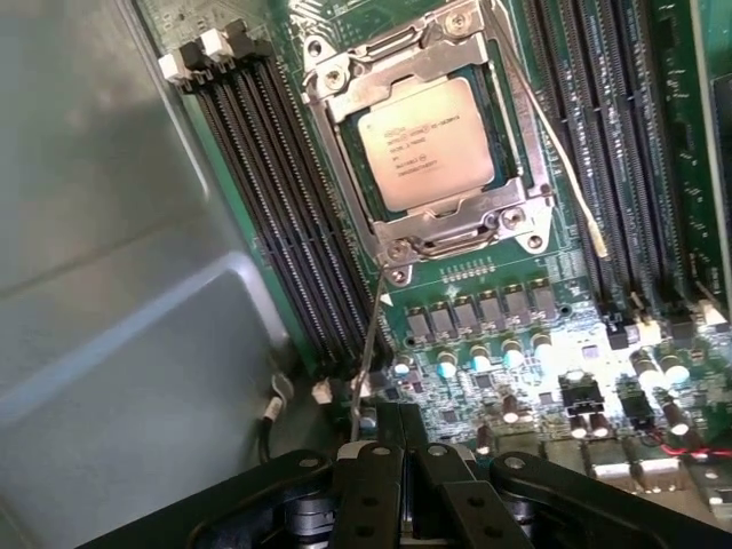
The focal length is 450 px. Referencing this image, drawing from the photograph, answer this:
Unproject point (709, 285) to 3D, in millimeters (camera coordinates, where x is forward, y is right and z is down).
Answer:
(148, 114, 2)

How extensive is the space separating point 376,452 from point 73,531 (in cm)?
7.9

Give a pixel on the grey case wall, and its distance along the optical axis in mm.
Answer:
(103, 229), 143 mm

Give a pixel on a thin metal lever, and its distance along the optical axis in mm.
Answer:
[368, 342], 201 mm

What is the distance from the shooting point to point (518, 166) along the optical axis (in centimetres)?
16.0

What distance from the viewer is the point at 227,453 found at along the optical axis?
0.170 m

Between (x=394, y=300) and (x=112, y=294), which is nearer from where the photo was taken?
(x=112, y=294)

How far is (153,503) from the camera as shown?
13.4cm

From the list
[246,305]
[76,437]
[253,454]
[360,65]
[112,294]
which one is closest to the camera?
[76,437]

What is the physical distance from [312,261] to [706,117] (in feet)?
0.478

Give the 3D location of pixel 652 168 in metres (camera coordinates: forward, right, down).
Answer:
(0.152, 0.098, -0.038)

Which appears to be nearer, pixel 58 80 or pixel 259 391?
pixel 58 80

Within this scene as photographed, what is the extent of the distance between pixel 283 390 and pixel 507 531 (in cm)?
15.1

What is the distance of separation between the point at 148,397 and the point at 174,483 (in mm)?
29

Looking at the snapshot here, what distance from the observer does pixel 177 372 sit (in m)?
0.157

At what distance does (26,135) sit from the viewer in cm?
12.7

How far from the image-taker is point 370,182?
0.180 m

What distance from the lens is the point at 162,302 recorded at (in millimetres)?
159

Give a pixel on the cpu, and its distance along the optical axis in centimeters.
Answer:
(426, 144), 16.3 centimeters

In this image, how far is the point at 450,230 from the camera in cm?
17.4
